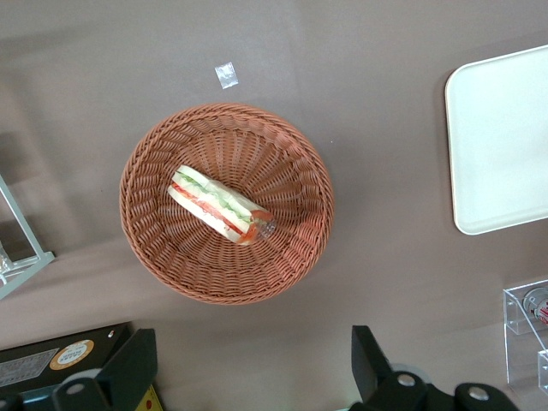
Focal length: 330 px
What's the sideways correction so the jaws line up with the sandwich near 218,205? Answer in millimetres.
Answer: left: 57
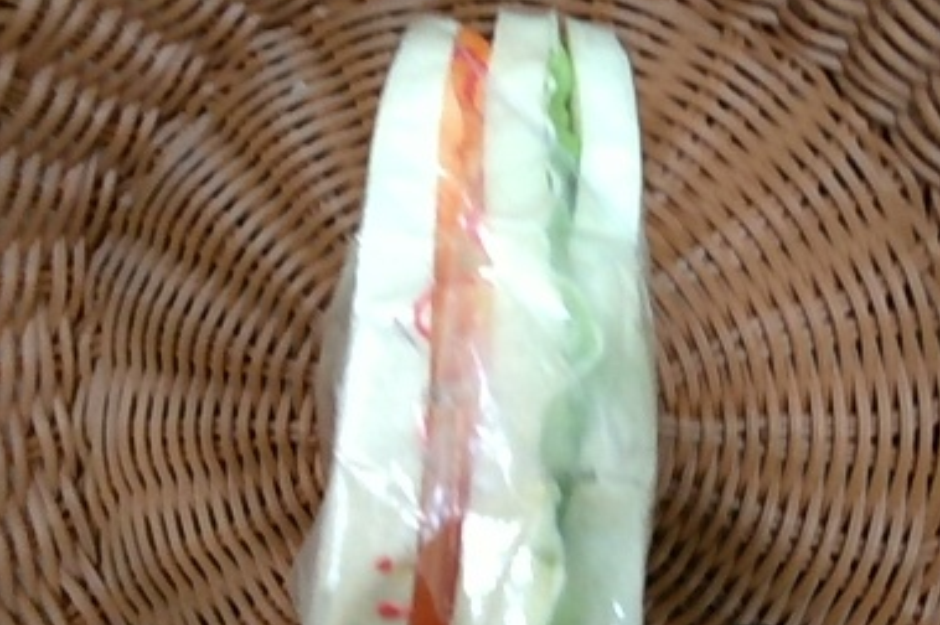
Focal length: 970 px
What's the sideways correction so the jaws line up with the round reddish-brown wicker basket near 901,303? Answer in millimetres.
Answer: right: 99
